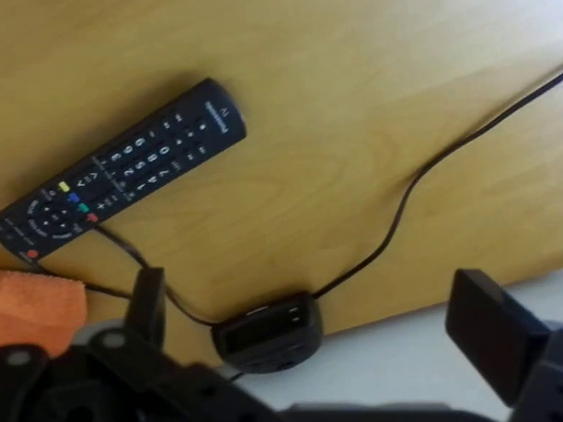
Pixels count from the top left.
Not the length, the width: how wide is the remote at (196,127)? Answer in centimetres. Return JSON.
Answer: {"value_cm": 4.7}
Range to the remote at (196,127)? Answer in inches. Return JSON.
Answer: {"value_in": 14.3}
